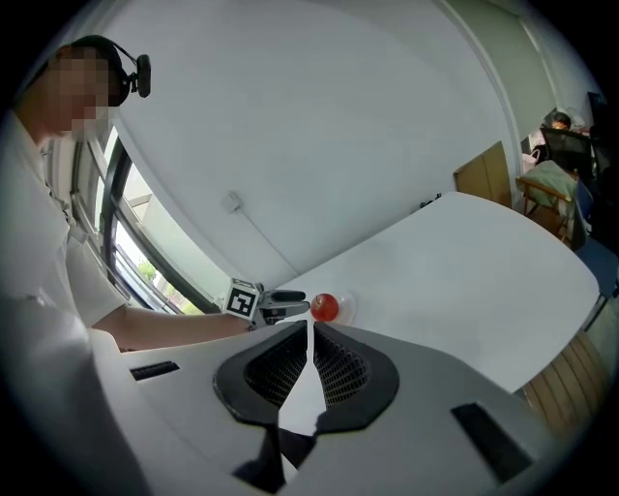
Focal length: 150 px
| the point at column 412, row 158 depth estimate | 534 millimetres |
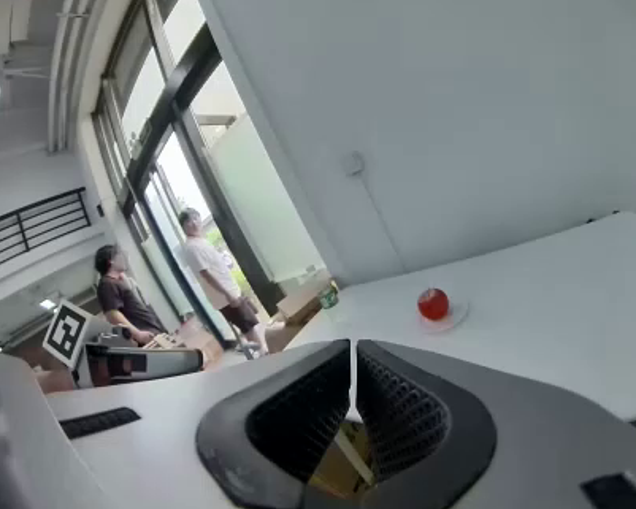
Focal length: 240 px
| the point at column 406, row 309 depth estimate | 689 millimetres |
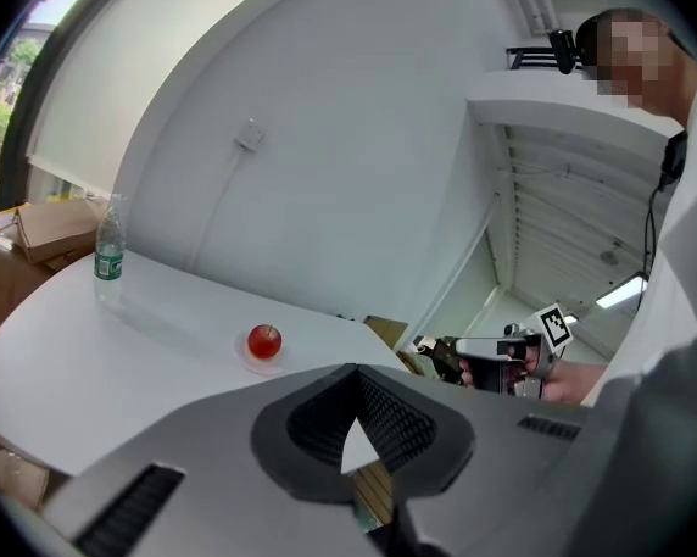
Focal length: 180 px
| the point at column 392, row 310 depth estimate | 1400 millimetres |
